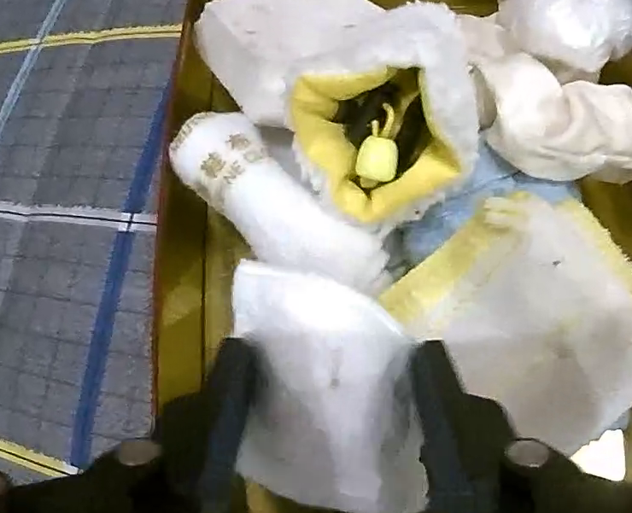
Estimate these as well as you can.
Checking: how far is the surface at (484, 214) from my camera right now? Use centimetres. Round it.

approx. 13 cm

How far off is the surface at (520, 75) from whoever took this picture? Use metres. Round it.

approx. 0.15 m

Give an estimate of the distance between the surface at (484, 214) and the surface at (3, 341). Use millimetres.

approx. 203 mm

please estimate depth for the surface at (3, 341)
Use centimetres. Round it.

approx. 20 cm

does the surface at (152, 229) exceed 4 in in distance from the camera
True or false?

true

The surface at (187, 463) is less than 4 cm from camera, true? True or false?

false

